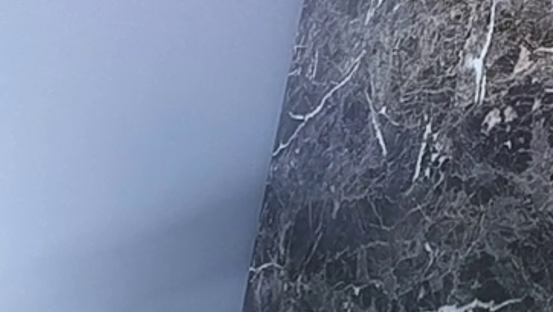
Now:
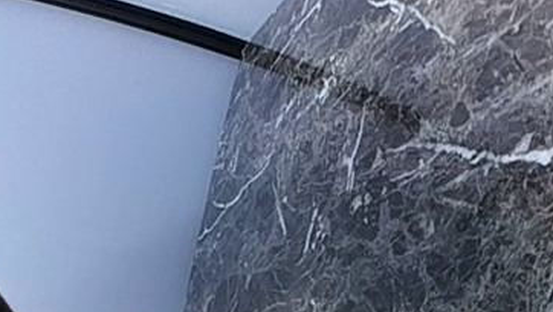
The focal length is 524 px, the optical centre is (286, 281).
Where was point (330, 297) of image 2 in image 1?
[455, 245]
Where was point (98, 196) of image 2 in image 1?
[157, 110]
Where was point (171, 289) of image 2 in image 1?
[243, 212]
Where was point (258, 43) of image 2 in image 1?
out of view
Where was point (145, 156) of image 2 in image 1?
[210, 63]
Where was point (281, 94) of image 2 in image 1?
out of view
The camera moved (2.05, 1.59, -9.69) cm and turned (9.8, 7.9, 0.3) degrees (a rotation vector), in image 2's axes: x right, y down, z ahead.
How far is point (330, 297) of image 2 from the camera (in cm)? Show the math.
Match in image 1: (455, 245)
Lens distortion: too large to triangulate
Depth by eye ~ 37.6 cm
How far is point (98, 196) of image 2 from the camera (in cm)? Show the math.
Match in image 1: (157, 110)
Lens distortion: too large to triangulate
Depth by eye ~ 80.8 cm
